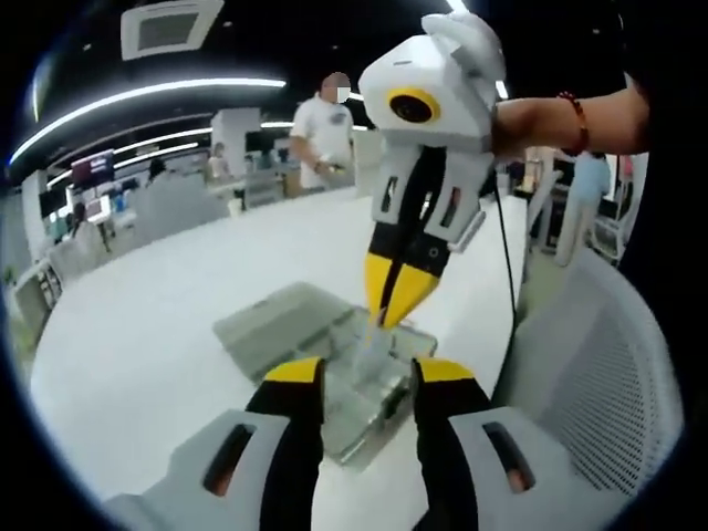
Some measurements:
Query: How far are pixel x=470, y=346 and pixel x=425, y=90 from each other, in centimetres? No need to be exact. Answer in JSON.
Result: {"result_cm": 30}
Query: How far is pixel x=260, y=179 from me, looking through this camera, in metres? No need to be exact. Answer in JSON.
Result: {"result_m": 2.78}
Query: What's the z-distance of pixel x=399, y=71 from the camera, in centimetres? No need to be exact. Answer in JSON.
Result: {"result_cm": 8}
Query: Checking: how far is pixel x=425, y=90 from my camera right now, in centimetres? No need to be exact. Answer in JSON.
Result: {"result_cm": 8}
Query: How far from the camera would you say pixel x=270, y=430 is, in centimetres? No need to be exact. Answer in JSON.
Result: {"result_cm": 5}
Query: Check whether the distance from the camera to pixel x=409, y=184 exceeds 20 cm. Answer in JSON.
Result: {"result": false}
